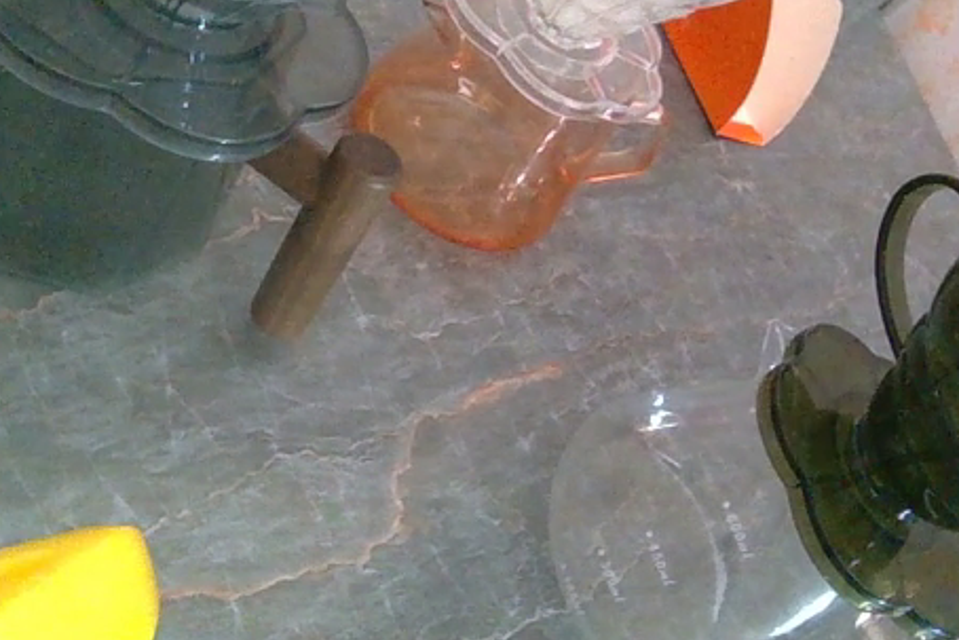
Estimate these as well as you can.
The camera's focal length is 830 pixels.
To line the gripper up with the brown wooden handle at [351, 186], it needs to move 5.6 cm left.
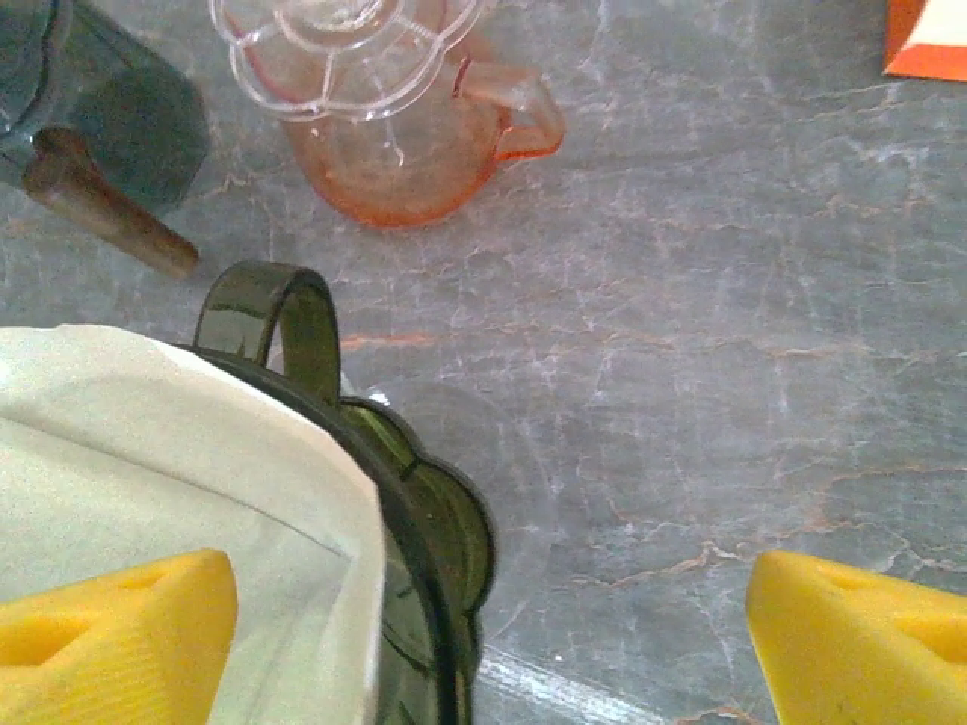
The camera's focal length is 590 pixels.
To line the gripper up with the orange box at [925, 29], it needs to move 17.6 cm right.
